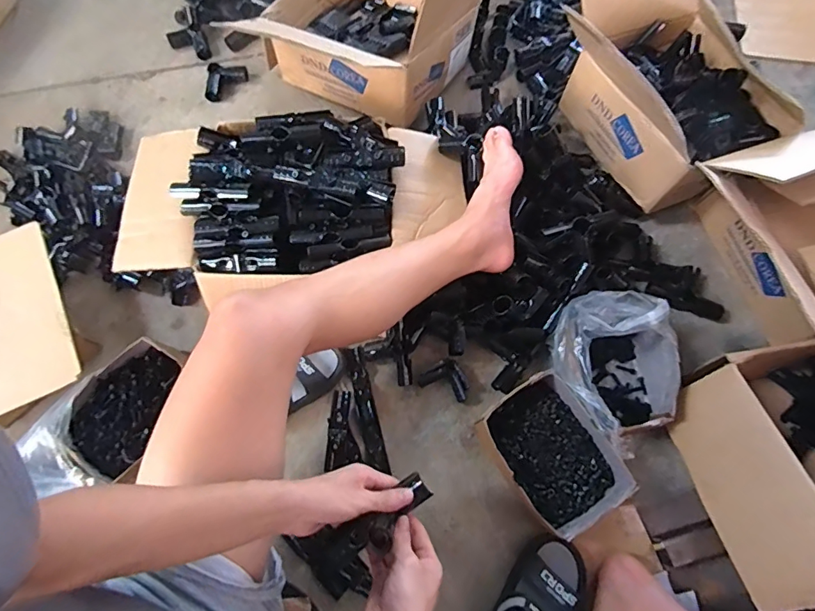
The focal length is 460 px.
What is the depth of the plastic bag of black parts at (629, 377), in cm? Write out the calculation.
Edge pixels: (628, 290), (628, 458)
Actual span ~ 27.5 cm
Span in pixels = 458 - 290 = 168 px
Distance from the camera = focal length * actual span / span in pixels = 460 * 27.5 / 168 = 75.3 cm
